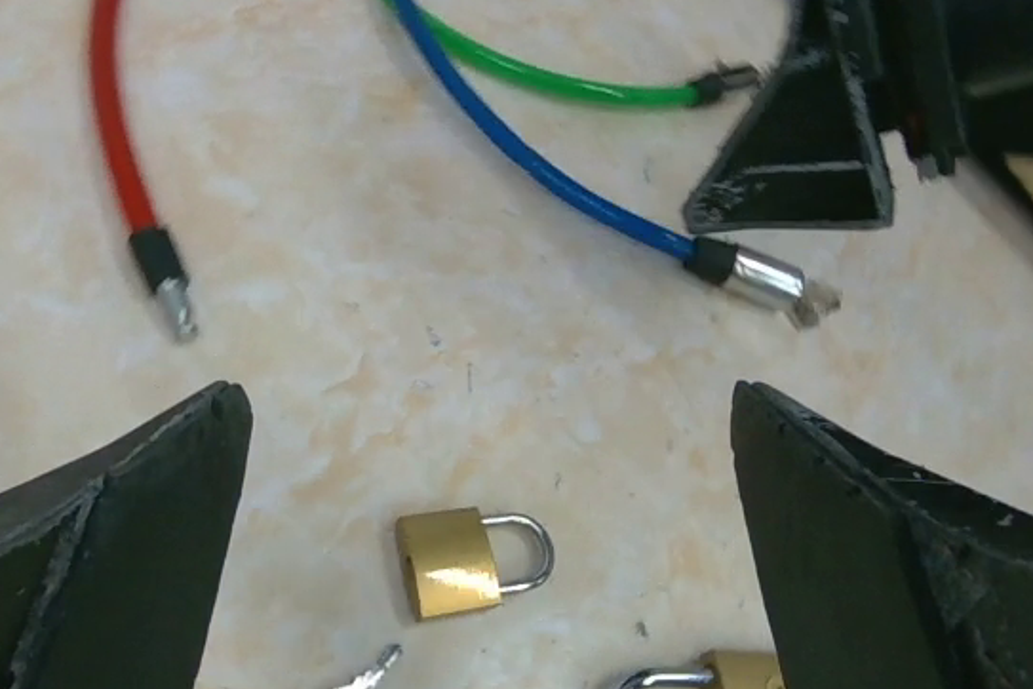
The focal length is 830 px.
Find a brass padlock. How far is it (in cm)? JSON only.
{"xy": [444, 547], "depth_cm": 29.3}
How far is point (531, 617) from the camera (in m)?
0.303
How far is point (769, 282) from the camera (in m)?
0.426
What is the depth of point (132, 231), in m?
0.330
